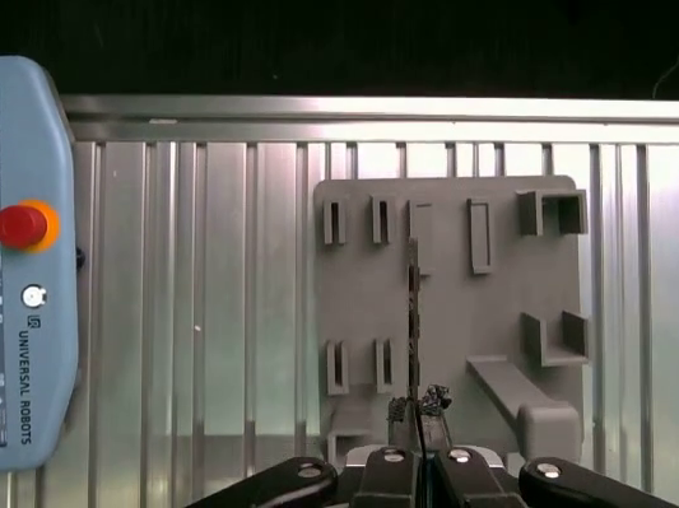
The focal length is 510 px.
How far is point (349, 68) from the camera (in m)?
1.246
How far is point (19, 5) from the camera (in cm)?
123.1
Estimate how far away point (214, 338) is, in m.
0.394
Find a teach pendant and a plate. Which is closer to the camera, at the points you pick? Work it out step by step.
Teach pendant: at (15, 266), depth ≈ 35.3 cm
Plate: at (487, 318), depth ≈ 39.6 cm
Depths: 35.3 < 39.6
Closer to the camera: teach pendant
